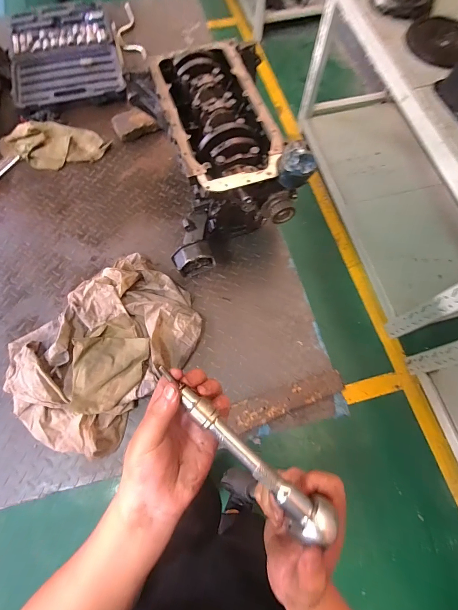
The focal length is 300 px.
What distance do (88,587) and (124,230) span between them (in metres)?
0.819

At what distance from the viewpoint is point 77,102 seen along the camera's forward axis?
103.2 cm

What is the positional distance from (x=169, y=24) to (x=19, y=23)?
54.7 cm

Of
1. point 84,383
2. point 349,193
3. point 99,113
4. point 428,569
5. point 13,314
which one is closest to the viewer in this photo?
point 84,383

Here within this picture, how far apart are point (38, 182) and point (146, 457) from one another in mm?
1014

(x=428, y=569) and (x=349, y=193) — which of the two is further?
(x=349, y=193)

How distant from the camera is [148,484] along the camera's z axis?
10.04 inches

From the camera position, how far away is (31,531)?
50.44 inches

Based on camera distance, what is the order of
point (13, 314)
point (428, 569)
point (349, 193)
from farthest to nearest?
point (349, 193), point (428, 569), point (13, 314)

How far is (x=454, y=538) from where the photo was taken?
3.936ft

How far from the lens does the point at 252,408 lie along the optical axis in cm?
68.8

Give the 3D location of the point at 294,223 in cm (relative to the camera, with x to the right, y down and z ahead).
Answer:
(36.9, -46.1, 168.8)

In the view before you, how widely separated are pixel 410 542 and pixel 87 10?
244.9 cm

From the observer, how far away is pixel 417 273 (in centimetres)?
146.1

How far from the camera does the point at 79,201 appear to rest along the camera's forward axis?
0.927 metres

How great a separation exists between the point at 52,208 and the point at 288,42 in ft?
6.680

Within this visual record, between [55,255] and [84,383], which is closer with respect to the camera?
[84,383]

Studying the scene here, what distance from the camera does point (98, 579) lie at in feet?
0.876

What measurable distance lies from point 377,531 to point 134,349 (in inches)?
49.90

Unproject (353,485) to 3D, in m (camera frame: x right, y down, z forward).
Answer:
(0.547, 0.795, 1.313)

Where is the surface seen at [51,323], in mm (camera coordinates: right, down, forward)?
(-466, 50, 786)

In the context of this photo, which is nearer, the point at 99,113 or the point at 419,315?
the point at 99,113

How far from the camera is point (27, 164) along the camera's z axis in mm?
959
